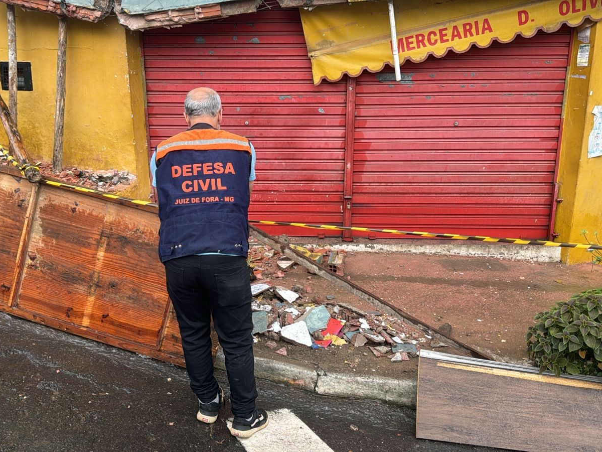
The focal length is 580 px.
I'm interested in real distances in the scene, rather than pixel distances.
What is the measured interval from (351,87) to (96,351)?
4041 mm

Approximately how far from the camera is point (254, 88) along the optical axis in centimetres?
671

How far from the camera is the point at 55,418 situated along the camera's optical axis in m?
3.48

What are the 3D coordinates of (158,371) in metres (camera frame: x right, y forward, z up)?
(-1.03, 4.12, -1.05)

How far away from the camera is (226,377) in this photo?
13.8ft

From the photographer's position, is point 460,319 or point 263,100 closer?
point 460,319

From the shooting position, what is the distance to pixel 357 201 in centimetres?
710

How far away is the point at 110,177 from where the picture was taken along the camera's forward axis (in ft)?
22.2

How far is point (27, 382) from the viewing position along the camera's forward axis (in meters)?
3.78

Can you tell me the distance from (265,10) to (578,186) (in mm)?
4134

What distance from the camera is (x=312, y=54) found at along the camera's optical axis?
6406mm

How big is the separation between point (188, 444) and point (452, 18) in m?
5.11

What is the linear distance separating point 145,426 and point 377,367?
1.71m

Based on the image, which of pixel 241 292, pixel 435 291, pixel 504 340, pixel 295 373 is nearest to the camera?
pixel 241 292

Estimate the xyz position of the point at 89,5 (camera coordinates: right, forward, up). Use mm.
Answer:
(-2237, 6005, 2322)

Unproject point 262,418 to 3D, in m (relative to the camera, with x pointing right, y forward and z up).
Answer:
(-0.24, 3.59, -1.20)

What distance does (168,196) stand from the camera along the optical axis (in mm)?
3187

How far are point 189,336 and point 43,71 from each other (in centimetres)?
466

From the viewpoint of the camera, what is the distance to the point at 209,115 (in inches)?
130

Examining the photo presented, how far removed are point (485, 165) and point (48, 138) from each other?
5.29 meters

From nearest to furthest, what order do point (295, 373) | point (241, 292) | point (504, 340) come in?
point (241, 292) → point (295, 373) → point (504, 340)

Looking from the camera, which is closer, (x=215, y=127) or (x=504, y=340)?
(x=215, y=127)

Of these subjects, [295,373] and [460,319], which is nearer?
[295,373]
